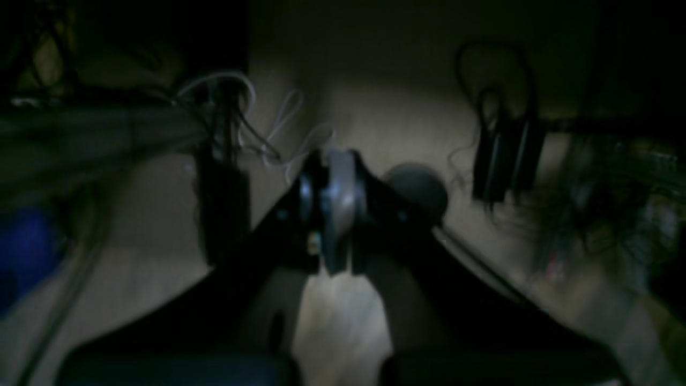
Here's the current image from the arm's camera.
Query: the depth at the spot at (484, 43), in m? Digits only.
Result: 0.485
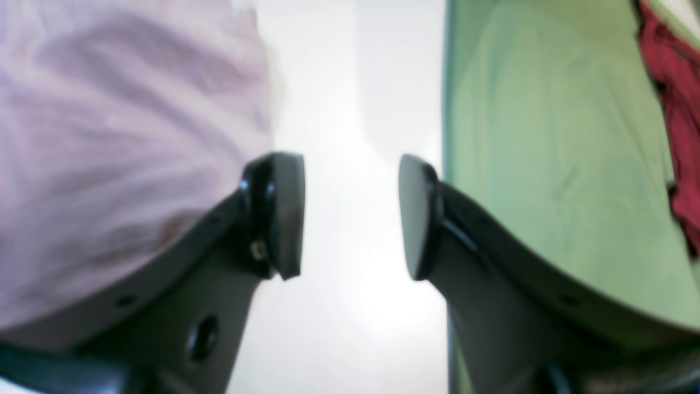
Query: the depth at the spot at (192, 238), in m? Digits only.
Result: 0.074
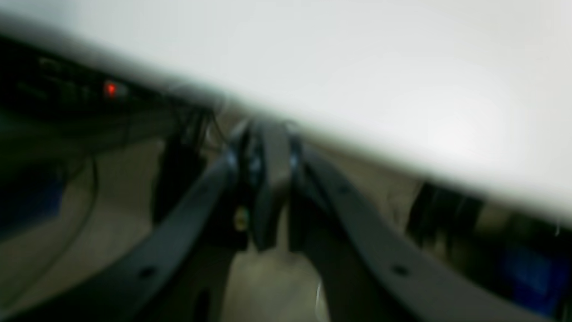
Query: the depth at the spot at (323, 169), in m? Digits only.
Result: 0.091
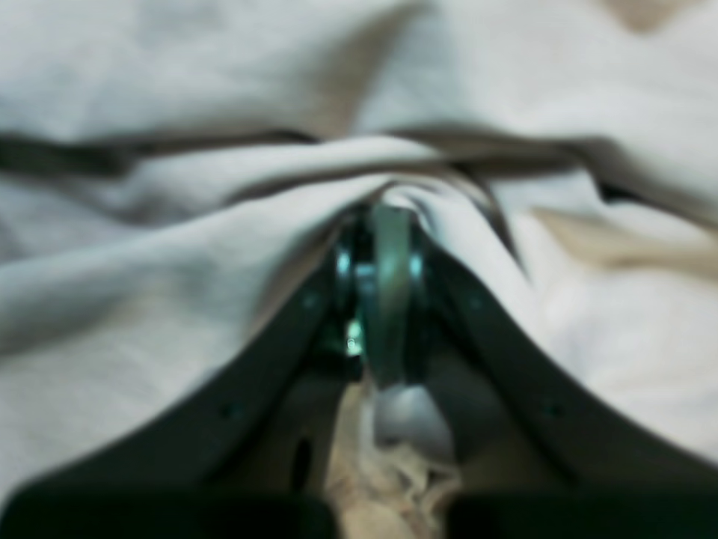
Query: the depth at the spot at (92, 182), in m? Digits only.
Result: 0.130
